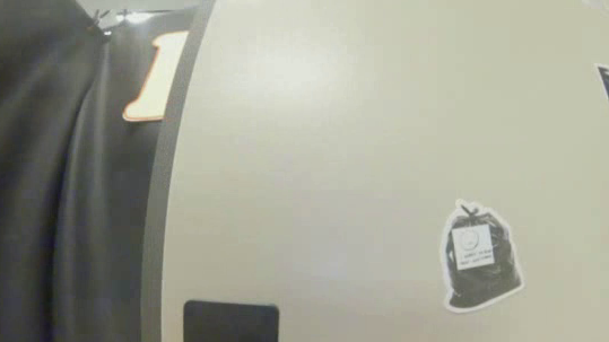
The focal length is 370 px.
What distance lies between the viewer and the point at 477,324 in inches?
5.21

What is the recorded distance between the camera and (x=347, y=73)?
178mm

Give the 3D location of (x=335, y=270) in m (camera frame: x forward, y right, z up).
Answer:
(0.142, 0.012, -0.045)

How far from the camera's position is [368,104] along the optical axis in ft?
0.560

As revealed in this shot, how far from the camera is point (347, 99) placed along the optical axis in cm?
17.2

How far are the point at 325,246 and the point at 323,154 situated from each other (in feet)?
0.151

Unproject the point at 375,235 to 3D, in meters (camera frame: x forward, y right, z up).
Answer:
(0.148, 0.029, -0.030)

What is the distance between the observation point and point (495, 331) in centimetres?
13.1

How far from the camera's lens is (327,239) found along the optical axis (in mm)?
147

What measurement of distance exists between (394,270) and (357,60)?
119 mm

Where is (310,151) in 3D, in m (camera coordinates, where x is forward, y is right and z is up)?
(0.161, 0.002, 0.010)

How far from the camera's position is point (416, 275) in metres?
0.141

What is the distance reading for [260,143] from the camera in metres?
0.163

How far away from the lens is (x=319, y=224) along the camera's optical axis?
14.9cm
